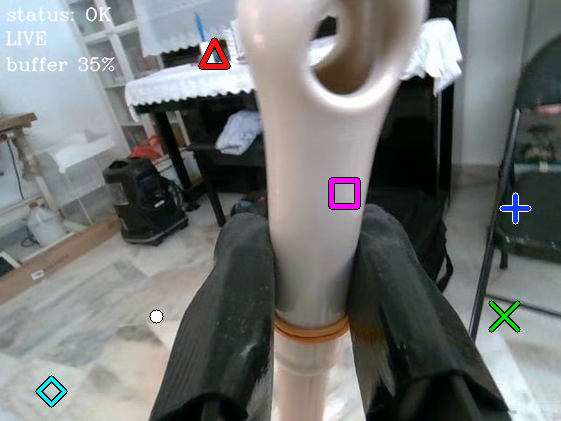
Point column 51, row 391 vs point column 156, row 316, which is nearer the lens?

Point column 51, row 391

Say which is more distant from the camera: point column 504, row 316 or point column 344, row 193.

Point column 504, row 316

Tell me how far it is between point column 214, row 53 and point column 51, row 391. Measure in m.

Roughly 1.391 meters

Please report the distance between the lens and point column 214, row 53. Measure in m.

Roughly 1.553 meters

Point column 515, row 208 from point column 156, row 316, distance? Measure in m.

Roughly 1.188 meters

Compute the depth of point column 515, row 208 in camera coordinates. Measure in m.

Roughly 0.848 meters

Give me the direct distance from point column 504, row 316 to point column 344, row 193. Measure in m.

Roughly 1.195 meters

